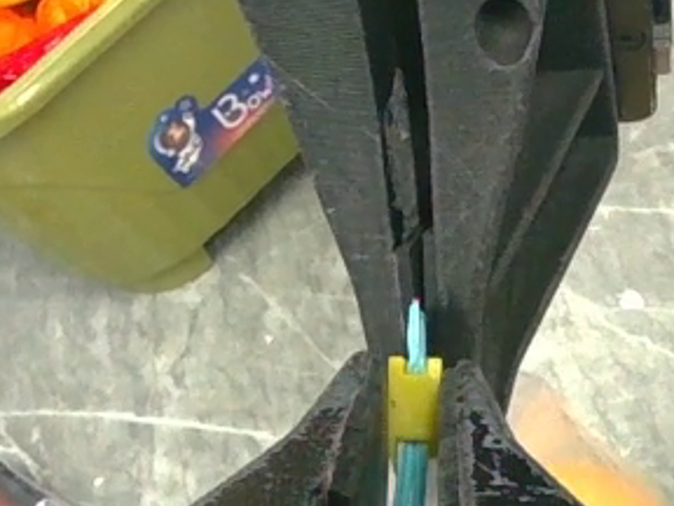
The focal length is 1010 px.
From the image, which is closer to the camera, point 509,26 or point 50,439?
point 509,26

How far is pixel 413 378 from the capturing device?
0.142 meters

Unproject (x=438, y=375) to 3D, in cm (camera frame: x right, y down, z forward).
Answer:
(1.5, 1.7, 14.2)

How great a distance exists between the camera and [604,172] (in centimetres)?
18.9

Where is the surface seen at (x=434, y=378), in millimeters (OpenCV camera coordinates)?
(14, 18, 142)

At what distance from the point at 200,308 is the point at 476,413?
427 mm

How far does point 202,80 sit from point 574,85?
0.313 meters

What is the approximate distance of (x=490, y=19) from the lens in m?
0.137

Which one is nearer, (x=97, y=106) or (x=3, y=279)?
(x=97, y=106)

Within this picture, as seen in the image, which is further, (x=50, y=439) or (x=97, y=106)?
(x=50, y=439)

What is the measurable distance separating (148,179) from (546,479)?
399 millimetres

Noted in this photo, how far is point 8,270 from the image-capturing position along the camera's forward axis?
61.8 cm

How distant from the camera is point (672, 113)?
18.74 inches

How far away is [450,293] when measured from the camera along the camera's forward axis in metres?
0.150

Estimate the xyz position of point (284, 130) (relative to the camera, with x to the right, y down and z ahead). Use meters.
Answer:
(-0.025, -0.062, 0.515)

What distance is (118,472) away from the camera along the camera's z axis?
1.671 feet

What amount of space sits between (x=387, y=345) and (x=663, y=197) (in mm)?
336

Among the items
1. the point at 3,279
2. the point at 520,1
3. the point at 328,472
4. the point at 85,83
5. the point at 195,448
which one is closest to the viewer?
the point at 328,472

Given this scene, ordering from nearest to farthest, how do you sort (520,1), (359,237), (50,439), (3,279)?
(520,1)
(359,237)
(50,439)
(3,279)

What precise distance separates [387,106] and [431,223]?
1.9cm

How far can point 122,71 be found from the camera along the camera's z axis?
436 millimetres

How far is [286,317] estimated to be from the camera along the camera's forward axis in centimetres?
51.4

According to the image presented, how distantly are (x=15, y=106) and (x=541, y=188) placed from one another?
0.966ft
